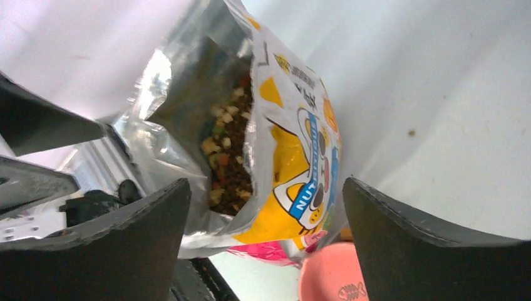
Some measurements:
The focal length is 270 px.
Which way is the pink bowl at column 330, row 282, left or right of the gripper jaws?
right
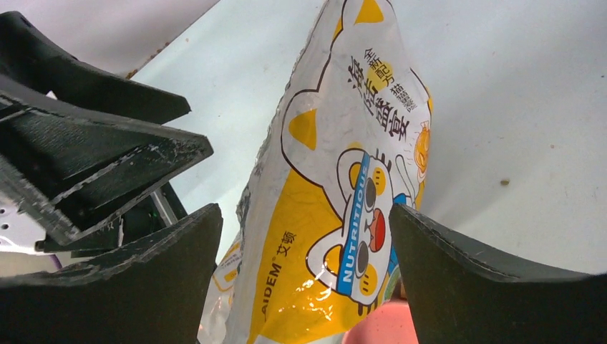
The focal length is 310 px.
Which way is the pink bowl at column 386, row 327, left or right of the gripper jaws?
right
